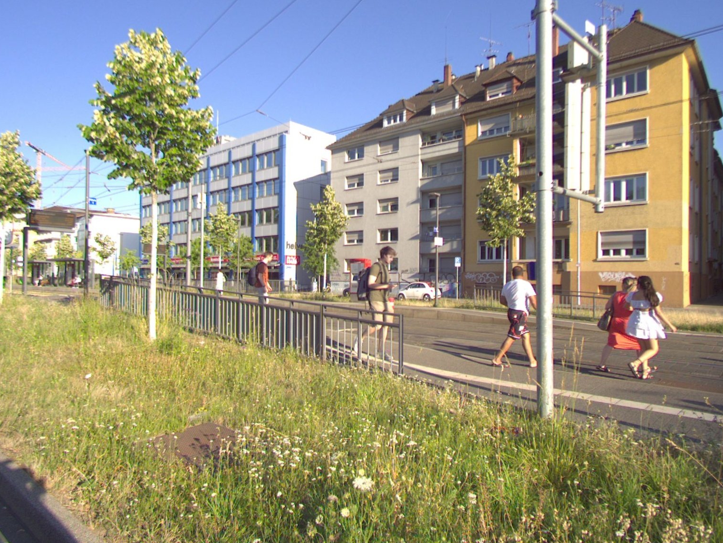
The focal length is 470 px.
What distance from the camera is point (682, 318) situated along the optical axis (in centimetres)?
679

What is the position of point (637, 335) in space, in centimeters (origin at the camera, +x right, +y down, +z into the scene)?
(385, 87, 686)

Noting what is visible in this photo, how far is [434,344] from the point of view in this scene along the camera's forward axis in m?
10.4

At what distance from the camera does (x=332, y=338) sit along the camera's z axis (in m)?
6.89

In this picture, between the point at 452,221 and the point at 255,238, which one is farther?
the point at 255,238

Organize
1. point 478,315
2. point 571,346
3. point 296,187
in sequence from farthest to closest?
point 296,187, point 478,315, point 571,346

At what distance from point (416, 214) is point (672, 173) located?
19.4 metres

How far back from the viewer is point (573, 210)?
3219 cm

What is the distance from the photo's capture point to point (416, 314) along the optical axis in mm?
17033

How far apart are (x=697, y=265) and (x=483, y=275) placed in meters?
14.1

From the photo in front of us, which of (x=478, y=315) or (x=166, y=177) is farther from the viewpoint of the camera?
(x=478, y=315)

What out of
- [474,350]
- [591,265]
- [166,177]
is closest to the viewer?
[166,177]

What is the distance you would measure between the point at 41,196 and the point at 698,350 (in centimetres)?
1853

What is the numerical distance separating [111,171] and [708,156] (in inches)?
1767

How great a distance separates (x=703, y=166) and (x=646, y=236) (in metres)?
10.5

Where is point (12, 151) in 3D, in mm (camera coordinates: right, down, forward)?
(-11034, -3680, 14417)

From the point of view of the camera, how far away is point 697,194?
3404 cm

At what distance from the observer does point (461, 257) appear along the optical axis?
131 feet

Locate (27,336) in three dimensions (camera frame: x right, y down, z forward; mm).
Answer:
(-6517, 1230, 8924)

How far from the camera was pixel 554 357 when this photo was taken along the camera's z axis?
29.5ft

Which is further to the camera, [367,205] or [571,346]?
[367,205]

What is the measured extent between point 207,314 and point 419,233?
35.0 m

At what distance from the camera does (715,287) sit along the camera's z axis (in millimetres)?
41377
